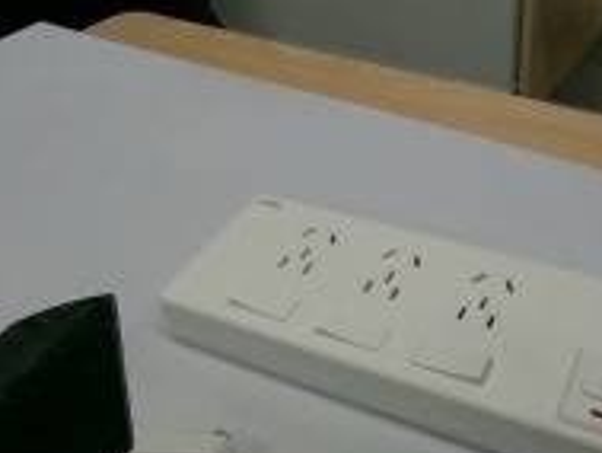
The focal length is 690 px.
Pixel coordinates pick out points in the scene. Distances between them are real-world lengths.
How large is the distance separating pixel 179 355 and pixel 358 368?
0.092 m

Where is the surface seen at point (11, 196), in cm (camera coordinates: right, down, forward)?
(-17.5, -1.8, 45.0)

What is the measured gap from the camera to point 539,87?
63.60 inches

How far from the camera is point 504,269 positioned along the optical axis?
0.299 meters

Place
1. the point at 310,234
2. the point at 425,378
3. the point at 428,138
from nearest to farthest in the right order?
the point at 425,378 < the point at 310,234 < the point at 428,138

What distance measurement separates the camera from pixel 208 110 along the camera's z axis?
51.0cm

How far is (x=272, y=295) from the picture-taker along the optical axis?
12.08 inches

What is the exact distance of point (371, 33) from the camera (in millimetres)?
1697

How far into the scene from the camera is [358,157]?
17.09 inches

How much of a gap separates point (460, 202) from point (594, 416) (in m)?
0.174

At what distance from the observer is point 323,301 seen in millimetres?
300

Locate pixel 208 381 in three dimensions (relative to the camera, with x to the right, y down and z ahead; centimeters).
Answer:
(-3.9, 6.8, 30.6)

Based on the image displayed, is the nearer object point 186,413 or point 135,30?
point 186,413

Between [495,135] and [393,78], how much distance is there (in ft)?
0.395

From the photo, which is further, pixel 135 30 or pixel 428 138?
pixel 135 30

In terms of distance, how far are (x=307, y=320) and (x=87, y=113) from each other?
30.9 cm

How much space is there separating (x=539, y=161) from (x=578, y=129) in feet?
0.279

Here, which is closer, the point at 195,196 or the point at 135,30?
the point at 195,196

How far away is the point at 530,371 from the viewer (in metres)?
0.252

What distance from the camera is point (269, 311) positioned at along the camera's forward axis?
11.79 inches

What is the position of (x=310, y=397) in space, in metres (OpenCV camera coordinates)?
(0.005, 0.072, 0.289)

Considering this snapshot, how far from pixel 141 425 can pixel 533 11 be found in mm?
1400

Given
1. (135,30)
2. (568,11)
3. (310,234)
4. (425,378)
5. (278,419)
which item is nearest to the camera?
(425,378)
